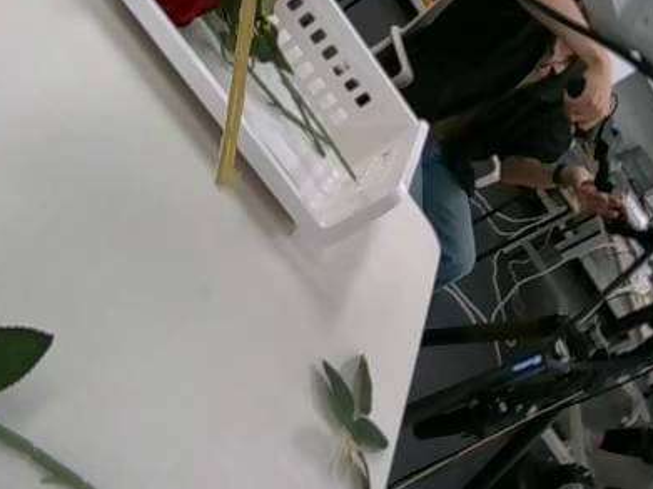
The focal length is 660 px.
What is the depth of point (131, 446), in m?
0.396
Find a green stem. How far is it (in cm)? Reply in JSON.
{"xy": [55, 471], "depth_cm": 34.8}
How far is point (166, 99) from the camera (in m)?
0.617
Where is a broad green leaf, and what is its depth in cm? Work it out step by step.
Pixel: (4, 359)
Opposite edges: (16, 327), (16, 381)
Size in the image = 381 - 327 = 54 px
Physical size ≈ 2.5 cm
Depth = focal length · physical size / size in the image = 660 · 2.5 / 54 = 30.6 cm
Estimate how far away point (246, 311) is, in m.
0.557
